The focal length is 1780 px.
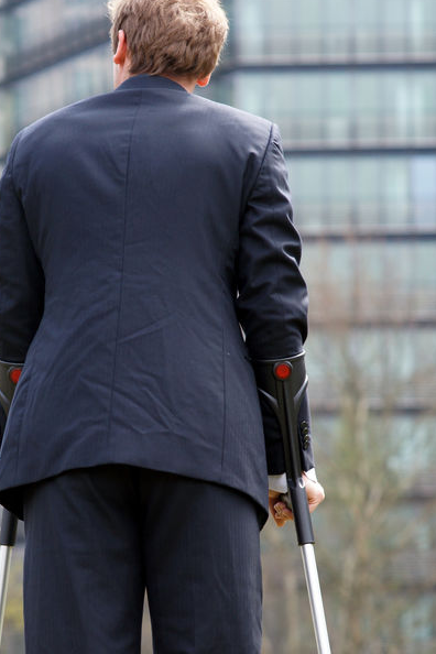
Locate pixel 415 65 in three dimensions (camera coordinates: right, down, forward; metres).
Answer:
(7.53, -9.95, 68.38)

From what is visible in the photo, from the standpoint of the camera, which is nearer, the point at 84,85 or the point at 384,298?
the point at 384,298

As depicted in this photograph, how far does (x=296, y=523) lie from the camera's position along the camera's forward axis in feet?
15.0

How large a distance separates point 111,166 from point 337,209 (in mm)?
63217

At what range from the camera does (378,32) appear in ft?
226

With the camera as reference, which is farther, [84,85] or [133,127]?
[84,85]

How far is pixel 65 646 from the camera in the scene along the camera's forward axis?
4.12 m

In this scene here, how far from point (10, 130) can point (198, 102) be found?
69.2 metres

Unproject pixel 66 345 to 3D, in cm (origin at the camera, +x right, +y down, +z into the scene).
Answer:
(-37, 4, 428)

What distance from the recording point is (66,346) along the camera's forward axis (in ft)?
14.1

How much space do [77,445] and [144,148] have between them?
0.78 m

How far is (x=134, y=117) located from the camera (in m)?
4.48

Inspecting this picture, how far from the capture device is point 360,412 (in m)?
42.5

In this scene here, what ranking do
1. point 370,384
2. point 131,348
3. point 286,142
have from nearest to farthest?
1. point 131,348
2. point 370,384
3. point 286,142

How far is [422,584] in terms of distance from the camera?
47.3 m

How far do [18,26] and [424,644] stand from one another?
1279 inches

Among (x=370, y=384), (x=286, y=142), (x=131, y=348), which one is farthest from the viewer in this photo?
(x=286, y=142)

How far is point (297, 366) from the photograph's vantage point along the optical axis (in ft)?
14.6

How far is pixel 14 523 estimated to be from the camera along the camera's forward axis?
4.87 m

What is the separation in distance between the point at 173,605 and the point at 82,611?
22 centimetres

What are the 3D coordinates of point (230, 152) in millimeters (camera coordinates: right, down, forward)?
(31, -430, 4405)

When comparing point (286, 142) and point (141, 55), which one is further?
point (286, 142)

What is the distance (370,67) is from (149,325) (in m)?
65.5
